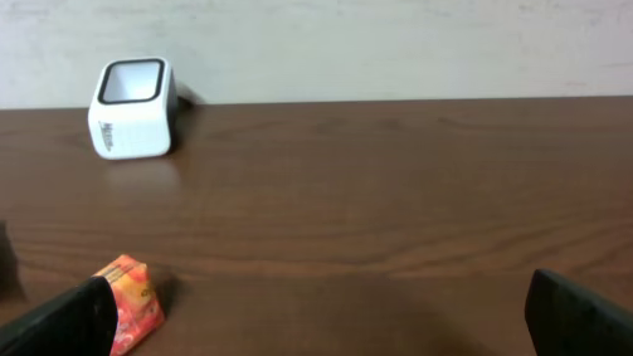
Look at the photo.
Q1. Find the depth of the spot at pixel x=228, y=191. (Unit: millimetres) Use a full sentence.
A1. From the lens, the spot at pixel x=228, y=191 is about 411 millimetres away.

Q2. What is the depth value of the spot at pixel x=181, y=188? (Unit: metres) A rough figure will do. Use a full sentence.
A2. Looking through the camera, the spot at pixel x=181, y=188 is about 0.42 metres away.

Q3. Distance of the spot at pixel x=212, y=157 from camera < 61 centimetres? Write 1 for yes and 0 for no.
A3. 1

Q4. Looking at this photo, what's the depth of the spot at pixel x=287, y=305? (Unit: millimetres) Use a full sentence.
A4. From the viewpoint of this photo, the spot at pixel x=287, y=305 is 292 millimetres away.

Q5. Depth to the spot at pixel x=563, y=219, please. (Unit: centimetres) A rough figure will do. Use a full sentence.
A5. The spot at pixel x=563, y=219 is at a depth of 36 centimetres.

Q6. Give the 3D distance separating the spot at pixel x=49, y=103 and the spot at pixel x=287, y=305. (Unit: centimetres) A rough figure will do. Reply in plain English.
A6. Straight-line distance, the spot at pixel x=49, y=103 to the spot at pixel x=287, y=305: 52 centimetres.

